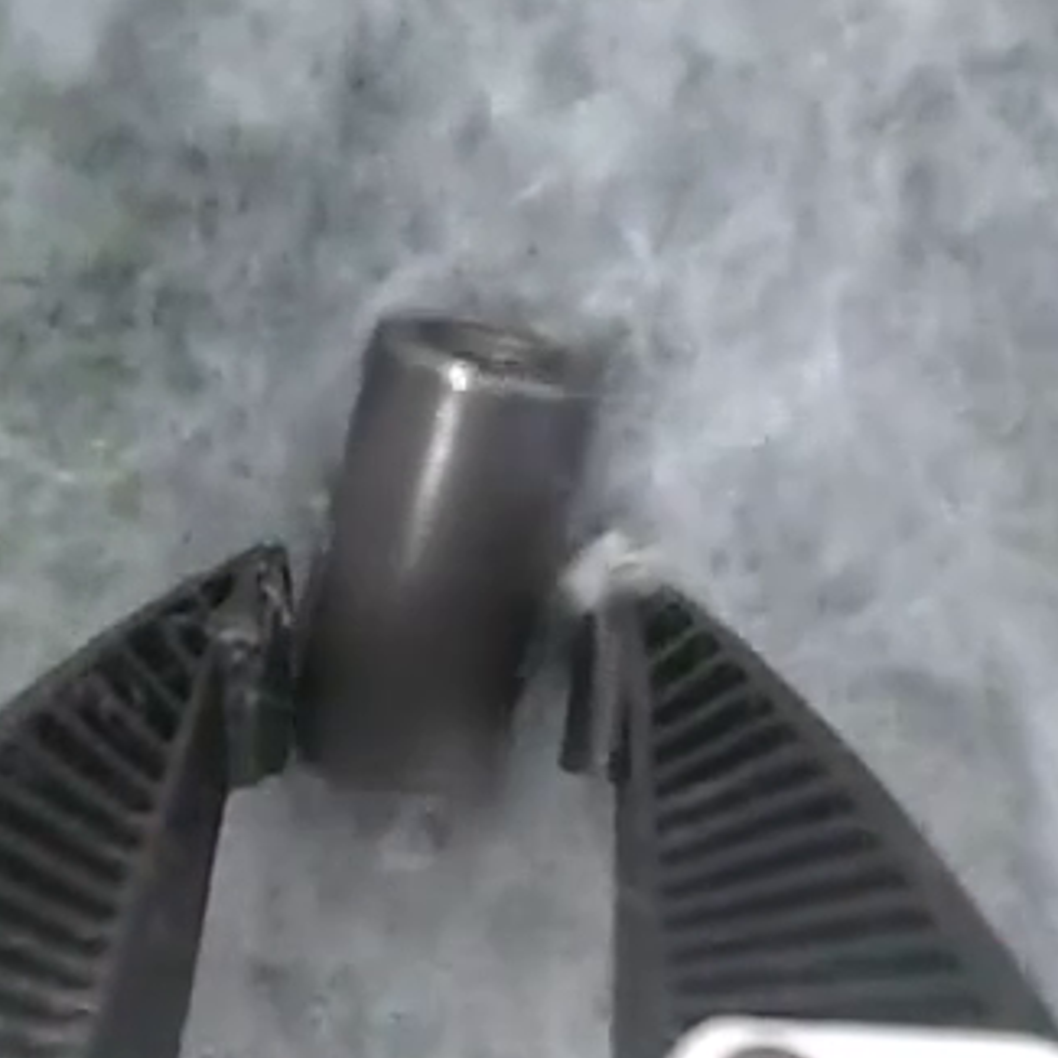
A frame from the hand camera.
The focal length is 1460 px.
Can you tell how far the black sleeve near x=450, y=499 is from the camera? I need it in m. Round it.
0.12m
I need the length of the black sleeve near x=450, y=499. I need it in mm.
40mm
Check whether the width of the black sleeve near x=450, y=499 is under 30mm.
yes
